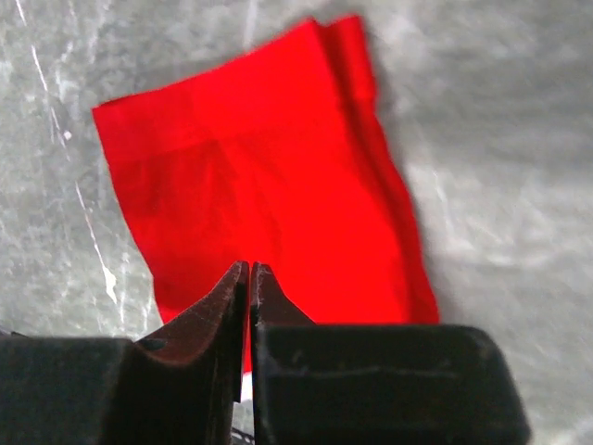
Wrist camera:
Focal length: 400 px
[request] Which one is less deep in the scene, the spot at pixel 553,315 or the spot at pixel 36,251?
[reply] spot at pixel 553,315
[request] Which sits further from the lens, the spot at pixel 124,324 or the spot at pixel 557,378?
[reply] spot at pixel 124,324
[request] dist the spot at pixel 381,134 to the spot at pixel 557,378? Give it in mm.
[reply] 140
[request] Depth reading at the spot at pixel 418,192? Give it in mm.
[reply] 189
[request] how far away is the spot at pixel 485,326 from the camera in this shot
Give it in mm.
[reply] 201
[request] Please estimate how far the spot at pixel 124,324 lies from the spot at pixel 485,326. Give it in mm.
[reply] 298
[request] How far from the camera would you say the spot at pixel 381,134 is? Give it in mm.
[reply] 181
